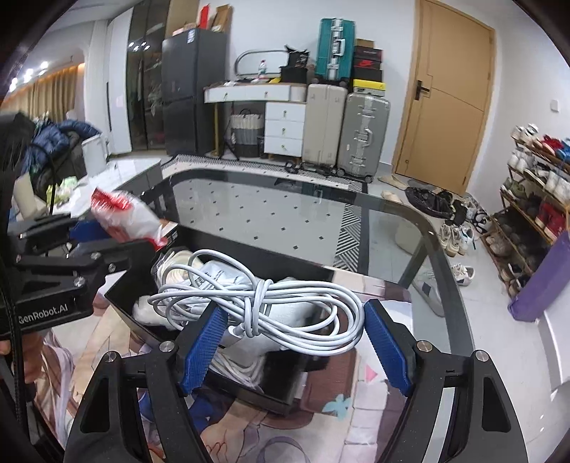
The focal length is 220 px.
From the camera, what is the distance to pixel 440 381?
1.93 inches

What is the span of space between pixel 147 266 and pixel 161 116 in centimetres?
259.2

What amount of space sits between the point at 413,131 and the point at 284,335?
7.550 feet

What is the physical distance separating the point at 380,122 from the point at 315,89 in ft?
1.82

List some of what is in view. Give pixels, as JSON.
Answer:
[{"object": "coiled white cable", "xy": [263, 310]}, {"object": "white printed bag", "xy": [221, 278]}]

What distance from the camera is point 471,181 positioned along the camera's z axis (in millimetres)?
1754

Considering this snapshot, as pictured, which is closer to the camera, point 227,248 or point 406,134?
point 227,248

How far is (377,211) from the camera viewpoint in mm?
499

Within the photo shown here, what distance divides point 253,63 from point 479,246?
254.6 cm

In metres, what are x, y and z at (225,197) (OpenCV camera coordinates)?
(-0.177, -0.125, 0.525)

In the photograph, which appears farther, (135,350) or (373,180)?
(373,180)

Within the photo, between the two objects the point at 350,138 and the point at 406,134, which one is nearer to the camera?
the point at 350,138

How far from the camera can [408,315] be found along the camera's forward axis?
23.8cm

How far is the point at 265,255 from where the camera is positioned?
202 millimetres

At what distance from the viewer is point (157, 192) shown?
18.69 inches

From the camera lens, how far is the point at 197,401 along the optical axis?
0.14 meters

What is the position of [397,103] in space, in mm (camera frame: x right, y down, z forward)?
(971, -1369, 1584)

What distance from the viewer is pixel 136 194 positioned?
0.79m
